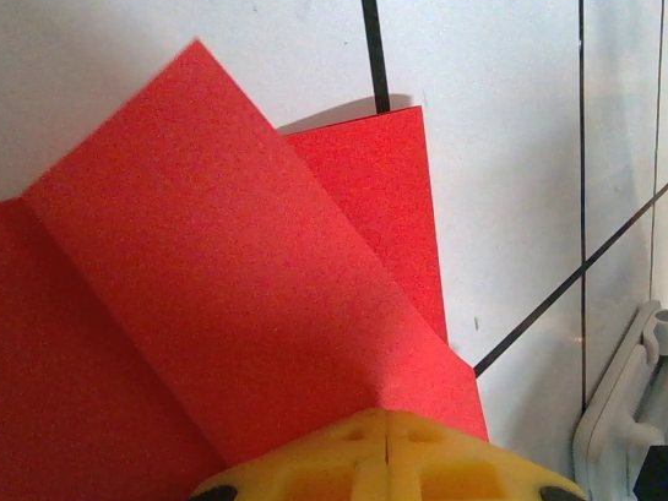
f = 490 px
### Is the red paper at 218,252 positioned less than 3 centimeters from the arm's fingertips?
No

